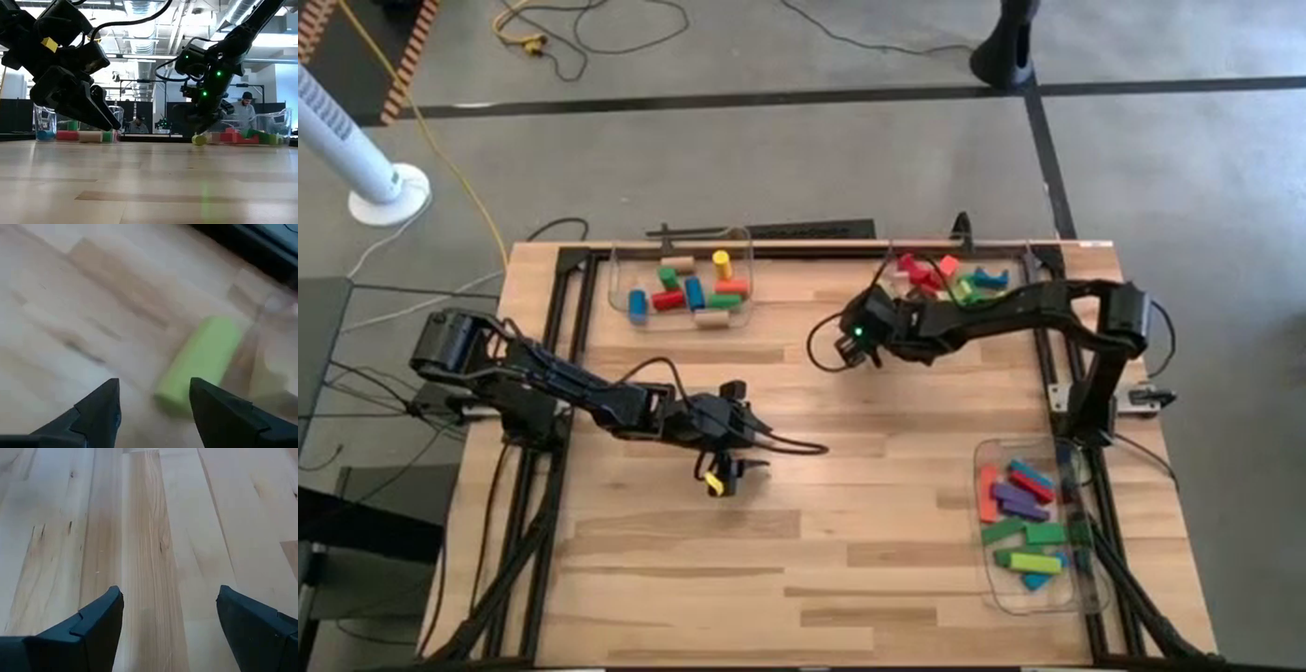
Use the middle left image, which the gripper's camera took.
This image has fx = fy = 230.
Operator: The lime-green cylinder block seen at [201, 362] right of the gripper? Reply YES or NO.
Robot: YES.
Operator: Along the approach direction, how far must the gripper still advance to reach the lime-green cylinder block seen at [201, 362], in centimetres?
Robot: 2.6 centimetres.
